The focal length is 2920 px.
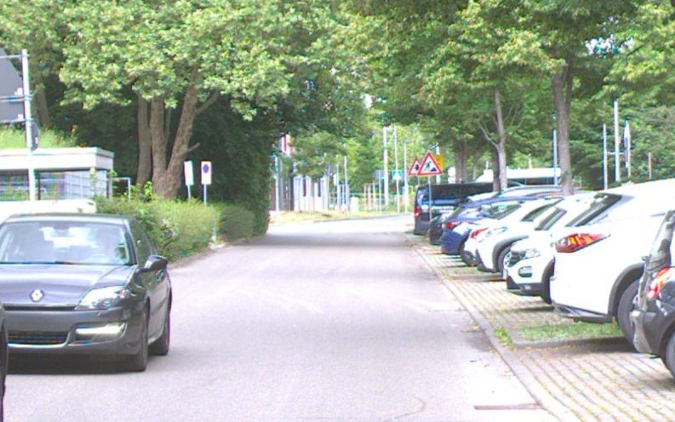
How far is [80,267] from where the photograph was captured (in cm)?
2704

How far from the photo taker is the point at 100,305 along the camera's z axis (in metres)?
26.1

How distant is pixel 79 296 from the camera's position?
26.1 metres

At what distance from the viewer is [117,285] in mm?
26351
